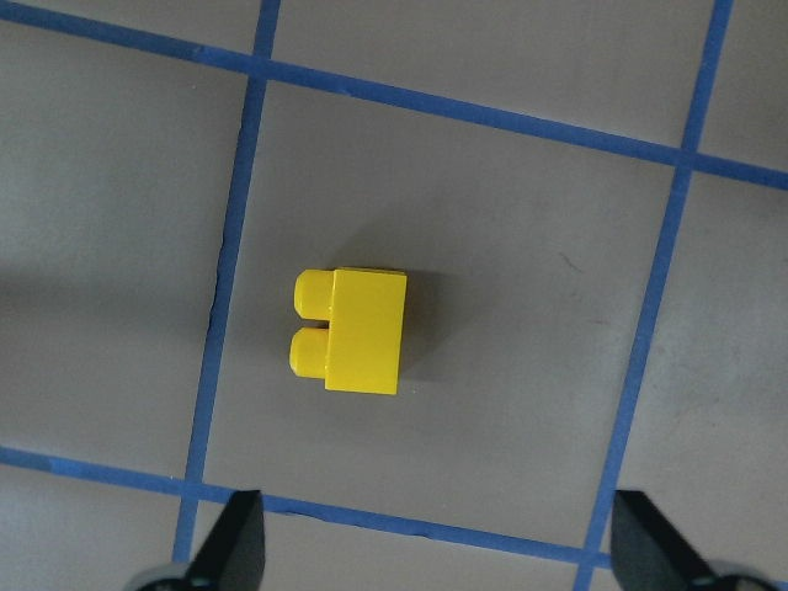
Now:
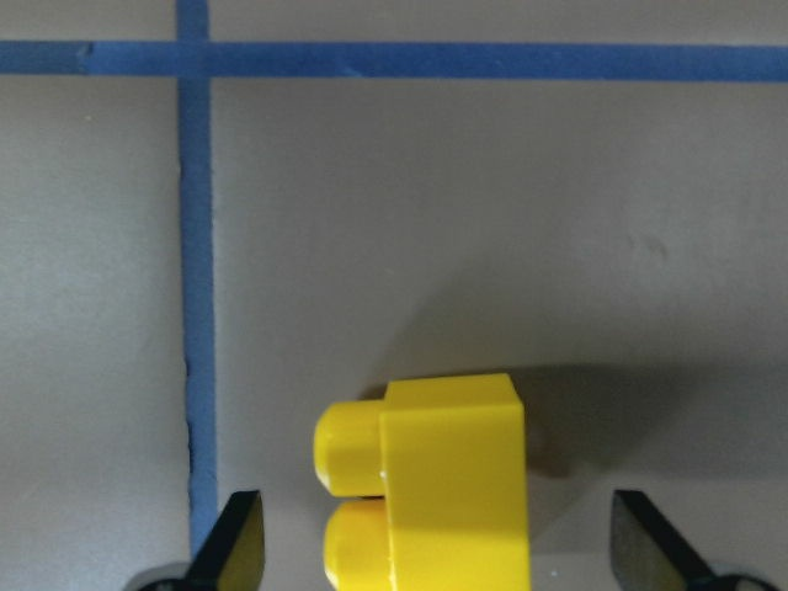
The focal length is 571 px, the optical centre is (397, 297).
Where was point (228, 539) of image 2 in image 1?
on the gripper
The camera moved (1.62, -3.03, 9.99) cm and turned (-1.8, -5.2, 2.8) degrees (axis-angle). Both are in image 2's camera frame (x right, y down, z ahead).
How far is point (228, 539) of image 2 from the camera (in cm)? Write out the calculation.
Same point in image 1: it moves with the camera, so can't triangulate
Estimated depth ≈ 12.1 cm
